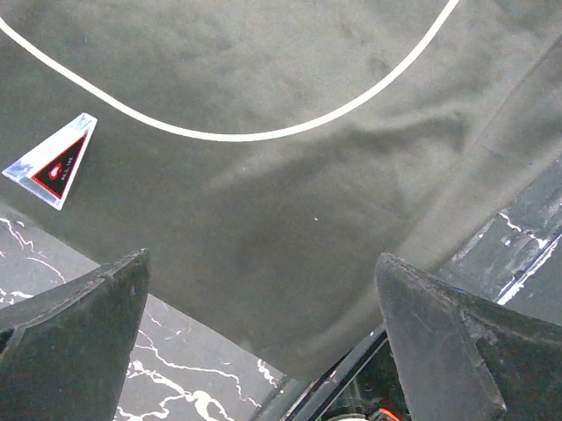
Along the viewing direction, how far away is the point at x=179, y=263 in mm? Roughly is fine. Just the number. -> 275
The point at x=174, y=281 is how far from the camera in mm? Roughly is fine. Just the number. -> 278
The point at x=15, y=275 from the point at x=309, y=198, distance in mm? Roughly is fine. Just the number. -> 230
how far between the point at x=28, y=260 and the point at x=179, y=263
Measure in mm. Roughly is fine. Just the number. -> 115
